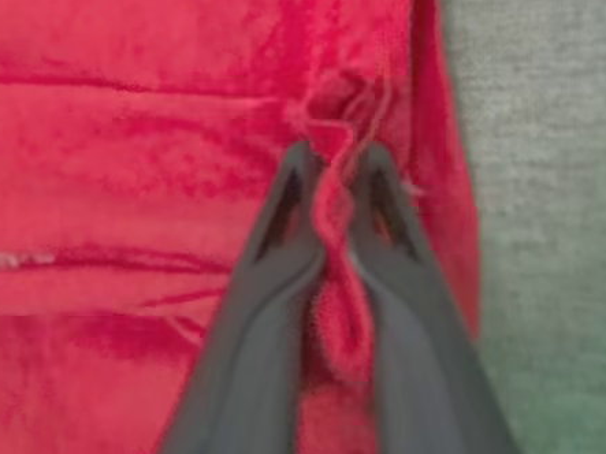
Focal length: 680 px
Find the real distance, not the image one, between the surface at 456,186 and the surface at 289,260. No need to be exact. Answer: Approx. 3 centimetres.
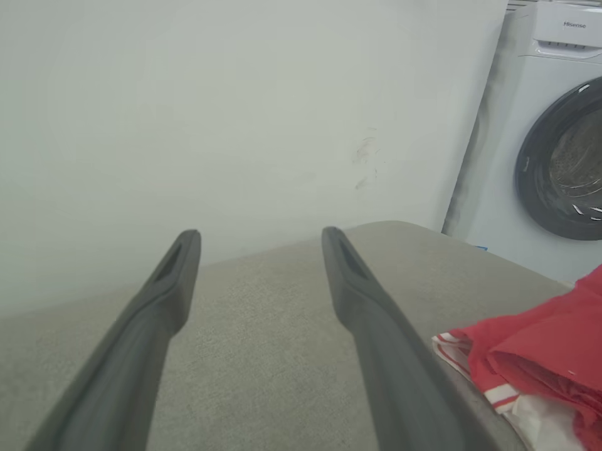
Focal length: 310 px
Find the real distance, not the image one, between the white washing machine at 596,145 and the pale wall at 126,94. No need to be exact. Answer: Approx. 136 centimetres.
